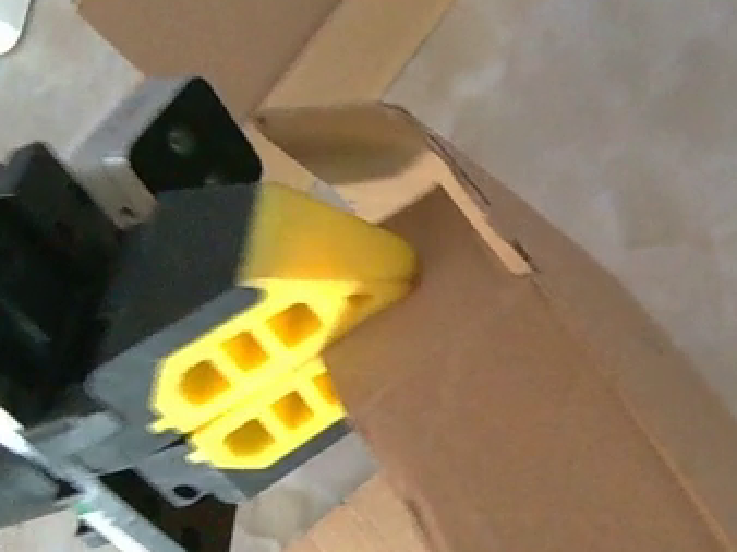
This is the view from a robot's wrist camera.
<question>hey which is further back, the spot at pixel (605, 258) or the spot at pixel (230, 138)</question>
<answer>the spot at pixel (605, 258)</answer>
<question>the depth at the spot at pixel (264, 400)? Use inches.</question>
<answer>7.5 inches</answer>
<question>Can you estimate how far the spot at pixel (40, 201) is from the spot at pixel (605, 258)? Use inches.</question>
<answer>7.9 inches</answer>
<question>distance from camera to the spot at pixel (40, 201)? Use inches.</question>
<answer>8.1 inches</answer>
